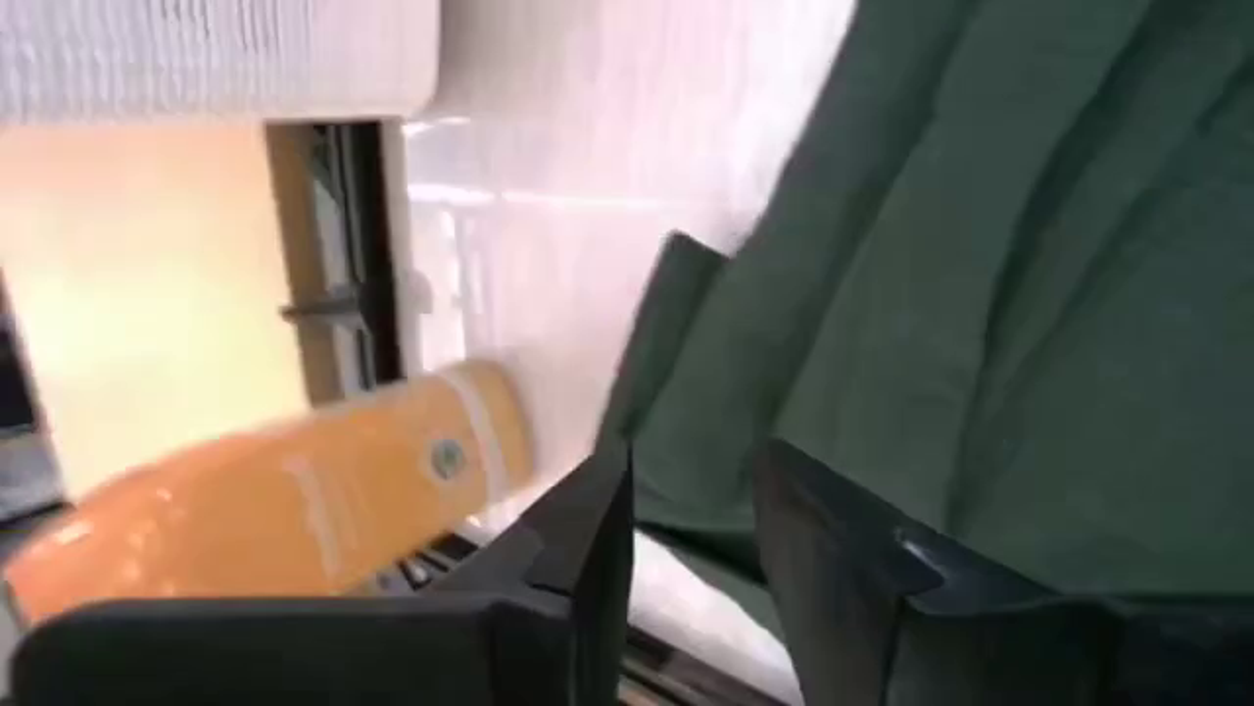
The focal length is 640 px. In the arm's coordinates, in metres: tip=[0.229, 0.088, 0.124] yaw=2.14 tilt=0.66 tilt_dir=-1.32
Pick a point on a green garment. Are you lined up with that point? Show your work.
Green garment: pixel (968, 322)
Where the gripper would land, going straight down: (891, 367)
Error right in the image ≈ 0.024 m
Error up in the image ≈ 0.017 m
Image right, in the arm's axes = (cos(yaw), sin(yaw)) = (cos(2.14), sin(2.14)) = (-0.539, 0.842)
Image up, in the arm's axes = (-sin(yaw), cos(yaw)) = (-0.842, -0.539)
Move = error right × image right + error up × image up = 0.024 × (-0.539, 0.842) + 0.017 × (-0.842, -0.539) = (-0.027, 0.011) m
Target = tip + move = (0.229, 0.088) + (-0.027, 0.011) = (0.202, 0.099) m
Distance to move = √((-0.027)² + 0.011²) = 0.029 m
Lined up (within 0.02 m)? 0.029 ≥ 0.02, so no
